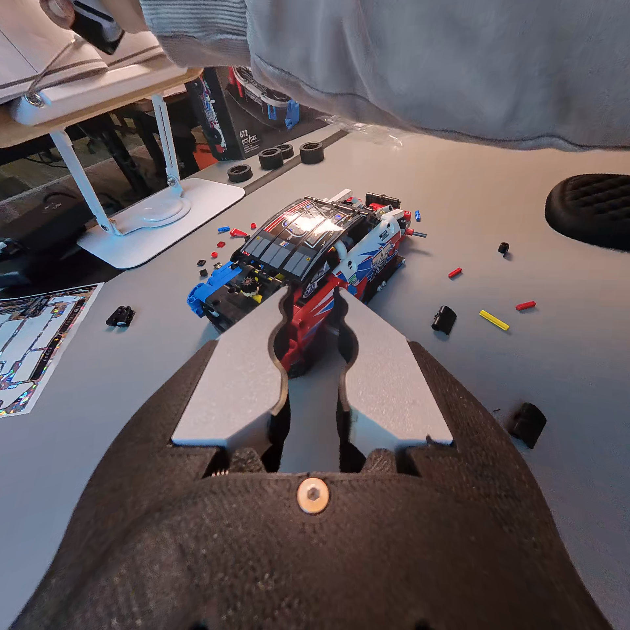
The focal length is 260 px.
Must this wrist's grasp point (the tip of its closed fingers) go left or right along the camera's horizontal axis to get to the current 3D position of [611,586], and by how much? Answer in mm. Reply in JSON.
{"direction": "right", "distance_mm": 137}

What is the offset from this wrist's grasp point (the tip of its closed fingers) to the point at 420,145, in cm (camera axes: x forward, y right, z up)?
(31.9, 18.8, 28.9)

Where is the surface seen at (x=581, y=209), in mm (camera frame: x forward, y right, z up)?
(271, 273, 108)

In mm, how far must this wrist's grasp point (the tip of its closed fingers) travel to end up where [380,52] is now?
149

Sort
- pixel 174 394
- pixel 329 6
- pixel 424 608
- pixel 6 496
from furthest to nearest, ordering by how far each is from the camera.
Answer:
1. pixel 6 496
2. pixel 329 6
3. pixel 174 394
4. pixel 424 608

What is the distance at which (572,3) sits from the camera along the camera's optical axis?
0.11 meters

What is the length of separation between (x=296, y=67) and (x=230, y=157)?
0.42 meters

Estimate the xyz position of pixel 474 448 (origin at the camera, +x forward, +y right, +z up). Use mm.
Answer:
(62, 38, -31)

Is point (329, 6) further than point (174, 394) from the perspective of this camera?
Yes

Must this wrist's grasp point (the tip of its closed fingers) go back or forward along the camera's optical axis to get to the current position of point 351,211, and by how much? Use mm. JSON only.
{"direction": "forward", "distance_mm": 81}

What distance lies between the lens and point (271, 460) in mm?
173

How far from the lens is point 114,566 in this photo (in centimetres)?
4.2

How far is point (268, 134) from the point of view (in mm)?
538

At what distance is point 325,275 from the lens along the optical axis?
0.21m

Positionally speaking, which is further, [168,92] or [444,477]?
[168,92]

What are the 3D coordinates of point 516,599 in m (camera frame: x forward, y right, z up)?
(0.039, 0.030, -0.042)

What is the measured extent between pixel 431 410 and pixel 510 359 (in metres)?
0.17

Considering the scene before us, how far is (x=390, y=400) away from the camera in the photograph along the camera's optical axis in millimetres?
74

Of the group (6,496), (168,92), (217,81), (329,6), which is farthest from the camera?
(168,92)

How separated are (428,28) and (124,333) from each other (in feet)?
1.08

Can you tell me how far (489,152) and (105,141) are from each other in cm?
187.6

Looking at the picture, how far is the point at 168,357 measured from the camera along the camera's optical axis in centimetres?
23.8

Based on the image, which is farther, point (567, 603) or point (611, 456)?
point (611, 456)

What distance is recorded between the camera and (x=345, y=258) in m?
0.22

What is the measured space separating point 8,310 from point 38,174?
4.07 metres

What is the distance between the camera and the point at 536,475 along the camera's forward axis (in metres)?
0.15

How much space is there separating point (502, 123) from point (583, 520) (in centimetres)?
22.7
